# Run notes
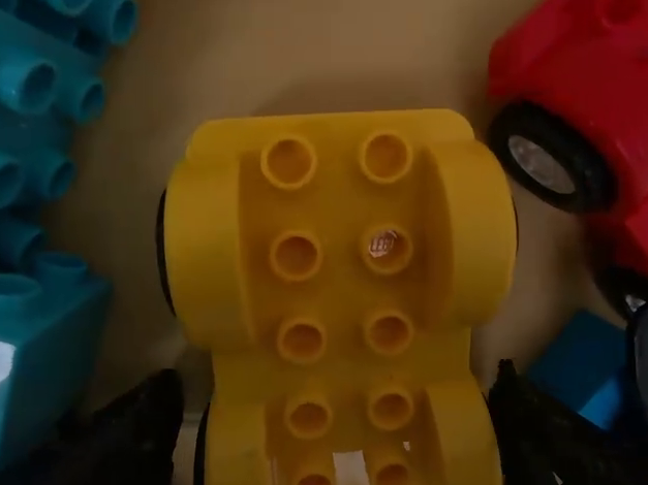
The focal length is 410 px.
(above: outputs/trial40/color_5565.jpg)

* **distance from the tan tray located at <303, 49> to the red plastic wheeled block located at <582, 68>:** 5.4 centimeters.
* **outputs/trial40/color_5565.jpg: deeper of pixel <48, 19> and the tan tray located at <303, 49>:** The tan tray located at <303, 49>.
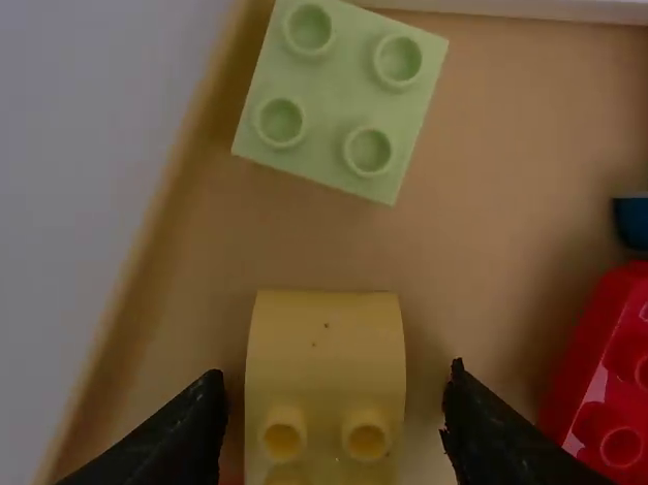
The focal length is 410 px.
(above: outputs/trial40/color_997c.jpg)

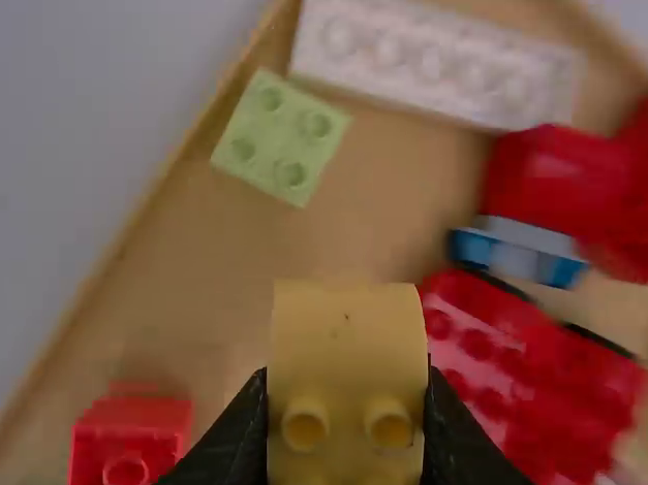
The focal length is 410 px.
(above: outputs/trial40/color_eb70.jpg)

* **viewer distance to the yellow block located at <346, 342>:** 8.2 centimeters.
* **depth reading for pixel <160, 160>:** 13.4 centimeters.
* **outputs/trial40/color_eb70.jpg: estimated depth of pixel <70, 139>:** 13.1 centimeters.
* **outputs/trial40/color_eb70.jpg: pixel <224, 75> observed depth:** 13.3 centimeters.
